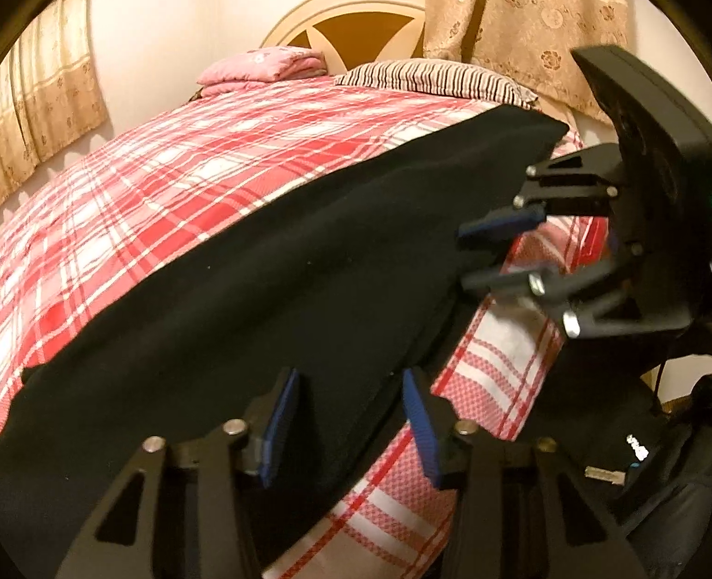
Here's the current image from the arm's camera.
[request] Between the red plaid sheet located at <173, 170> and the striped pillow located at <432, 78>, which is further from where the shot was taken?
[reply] The striped pillow, it's more distant.
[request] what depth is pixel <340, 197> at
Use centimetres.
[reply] Approximately 18.1 centimetres.
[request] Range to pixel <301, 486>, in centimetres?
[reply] The camera is 9.1 centimetres from pixel <301, 486>.
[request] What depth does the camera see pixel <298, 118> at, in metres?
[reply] I'd say 0.433 metres.
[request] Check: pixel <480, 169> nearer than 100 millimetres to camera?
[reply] No.
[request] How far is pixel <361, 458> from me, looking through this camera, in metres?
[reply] 0.105 metres, roughly.
